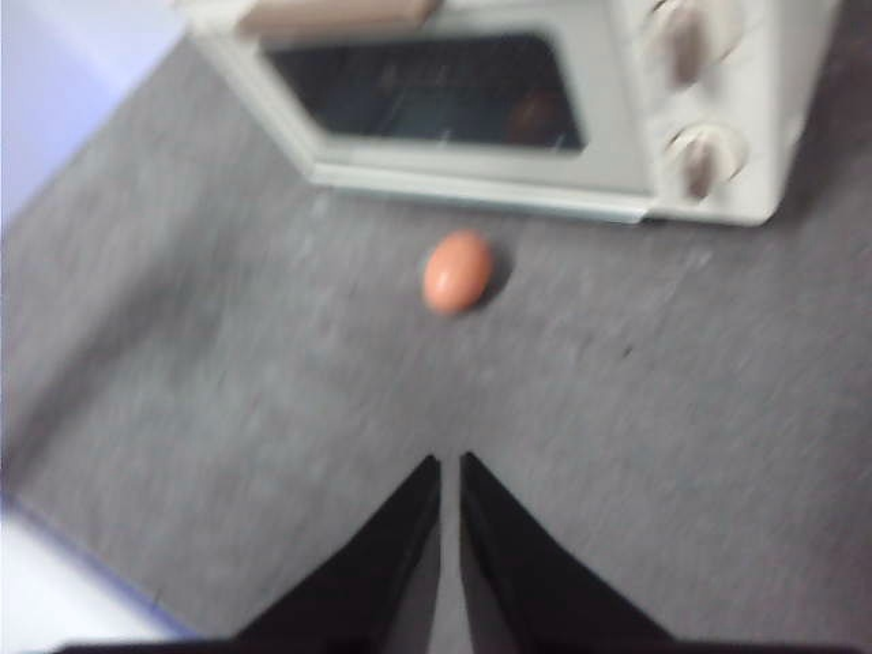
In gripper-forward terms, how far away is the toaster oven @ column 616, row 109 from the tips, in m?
0.237m
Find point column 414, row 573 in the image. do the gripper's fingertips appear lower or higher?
Higher
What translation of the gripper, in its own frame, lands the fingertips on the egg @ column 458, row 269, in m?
0.007m to the right, 0.039m down and 0.284m forward
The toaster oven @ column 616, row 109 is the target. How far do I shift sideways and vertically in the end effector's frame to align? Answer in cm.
8.8cm to the right and 6.0cm up
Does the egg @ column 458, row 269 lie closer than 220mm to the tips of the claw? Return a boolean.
False
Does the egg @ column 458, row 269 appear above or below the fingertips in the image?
Above
